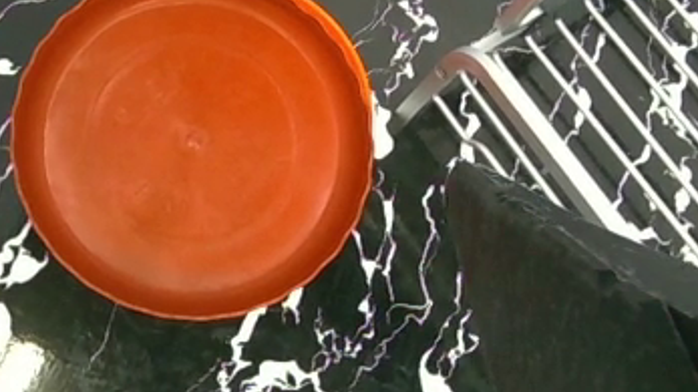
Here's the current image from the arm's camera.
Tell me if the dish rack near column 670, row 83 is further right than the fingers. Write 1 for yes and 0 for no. 1
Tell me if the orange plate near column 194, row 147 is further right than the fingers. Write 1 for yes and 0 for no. 0
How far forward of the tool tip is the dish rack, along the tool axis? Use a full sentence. For the fingertips to be even with the dish rack, the arm must advance 228 mm.
